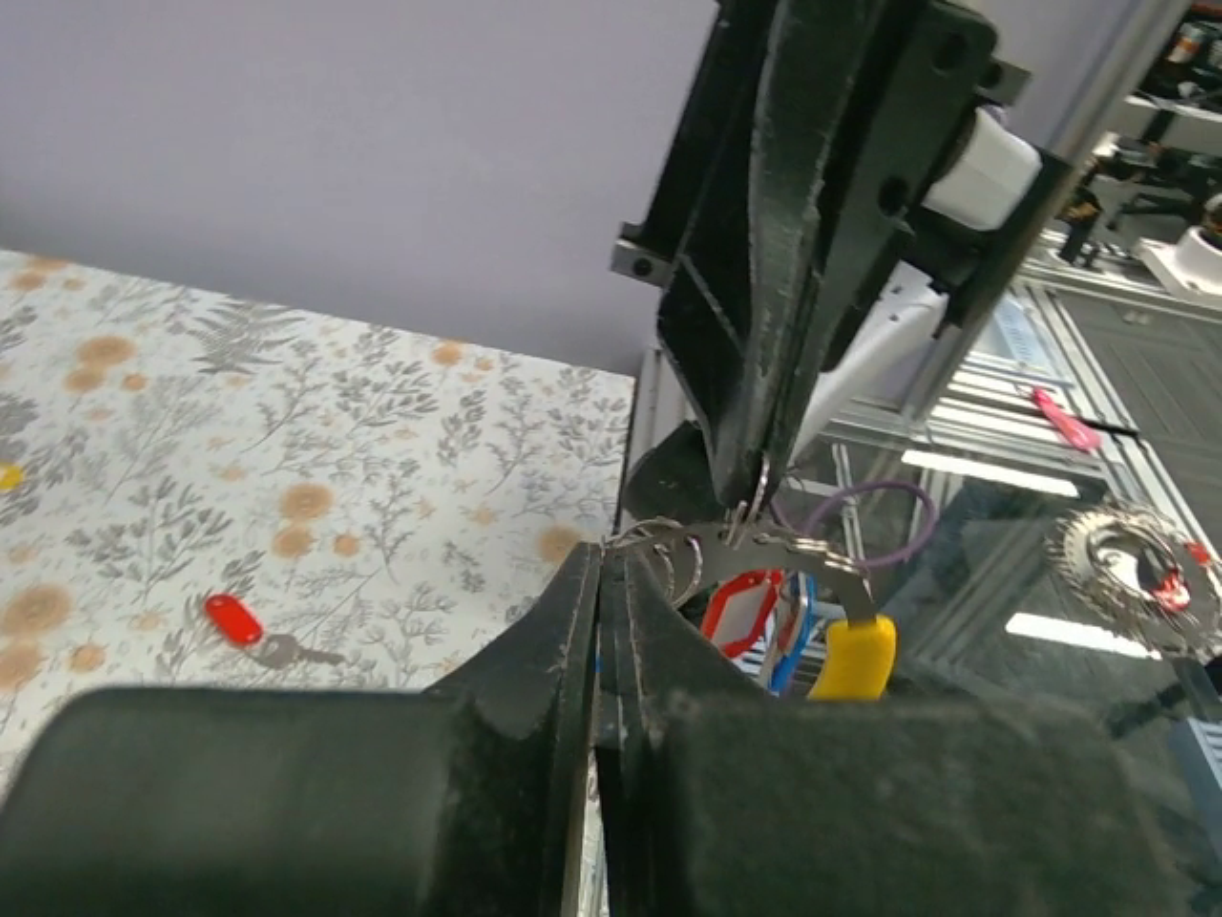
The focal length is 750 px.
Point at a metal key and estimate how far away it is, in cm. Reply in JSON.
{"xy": [277, 650], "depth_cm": 48.9}
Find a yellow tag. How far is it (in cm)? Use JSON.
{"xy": [860, 663], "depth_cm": 17.8}
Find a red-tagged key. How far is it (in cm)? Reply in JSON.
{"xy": [231, 616], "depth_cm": 49.3}
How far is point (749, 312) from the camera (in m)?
0.184
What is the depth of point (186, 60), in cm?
64.8
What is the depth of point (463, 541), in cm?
58.0
